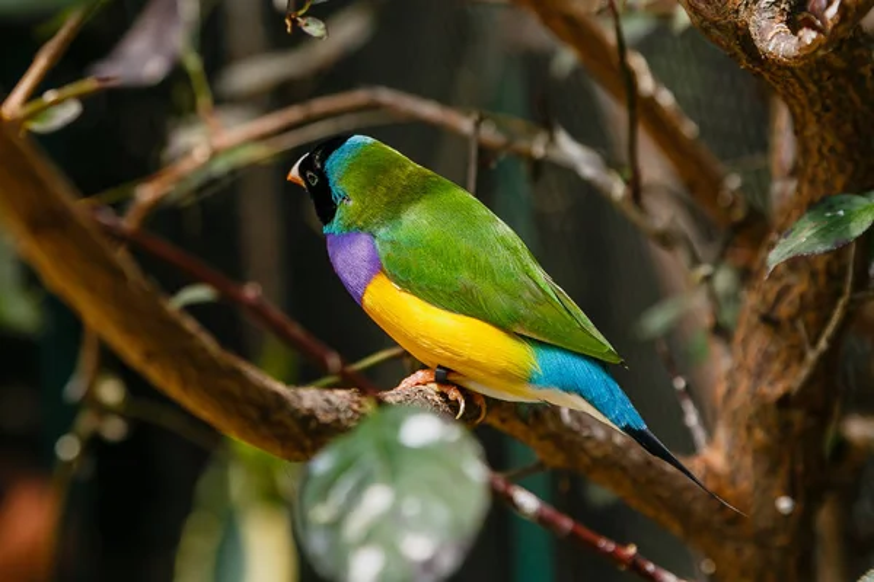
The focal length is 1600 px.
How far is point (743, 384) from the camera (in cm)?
42.3
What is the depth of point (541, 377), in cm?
35.0
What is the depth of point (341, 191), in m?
0.359
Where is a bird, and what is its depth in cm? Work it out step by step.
Location: (462, 287)
Edges: (305, 156), (737, 509)
Size in the image = sqrt((737 - 305)**2 + (509 - 156)**2) = 558 px
Real size ~ 12.3 cm
Depth = focal length * real size / size in the image = 1600 * 12.3 / 558 = 35.3 cm
